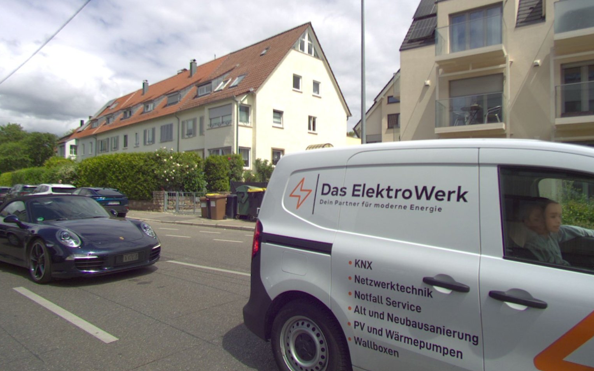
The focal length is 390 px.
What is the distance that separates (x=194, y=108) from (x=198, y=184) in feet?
37.0

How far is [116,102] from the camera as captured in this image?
182ft

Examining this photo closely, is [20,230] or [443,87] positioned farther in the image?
[443,87]

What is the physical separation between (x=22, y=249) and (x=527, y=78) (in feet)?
53.2

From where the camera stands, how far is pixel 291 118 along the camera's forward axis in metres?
29.3

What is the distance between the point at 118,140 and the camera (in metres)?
42.6

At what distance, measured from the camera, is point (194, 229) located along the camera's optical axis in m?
14.4

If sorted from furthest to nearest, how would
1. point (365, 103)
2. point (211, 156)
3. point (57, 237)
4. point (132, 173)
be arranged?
point (211, 156)
point (132, 173)
point (365, 103)
point (57, 237)

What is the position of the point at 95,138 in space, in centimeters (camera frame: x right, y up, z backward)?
(-2487, 568, -4731)

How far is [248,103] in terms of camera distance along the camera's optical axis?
26.7 metres

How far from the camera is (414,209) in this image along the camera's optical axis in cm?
236

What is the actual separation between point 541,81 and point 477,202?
15.0 metres

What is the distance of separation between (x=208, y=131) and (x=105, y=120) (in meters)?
28.7

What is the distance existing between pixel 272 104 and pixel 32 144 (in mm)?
36598

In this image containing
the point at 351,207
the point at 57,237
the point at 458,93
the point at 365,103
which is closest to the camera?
the point at 351,207

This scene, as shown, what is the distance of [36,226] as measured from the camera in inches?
231

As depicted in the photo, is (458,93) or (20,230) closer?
(20,230)

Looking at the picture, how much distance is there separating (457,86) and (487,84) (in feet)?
3.58

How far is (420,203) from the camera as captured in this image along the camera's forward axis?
2.37 m

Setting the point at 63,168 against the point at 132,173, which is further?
the point at 63,168

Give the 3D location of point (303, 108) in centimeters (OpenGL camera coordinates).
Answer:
(49, 589, -3030)

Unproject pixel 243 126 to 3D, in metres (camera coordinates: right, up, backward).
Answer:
(-3.69, 3.89, -26.39)

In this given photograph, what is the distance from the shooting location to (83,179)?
26.3m
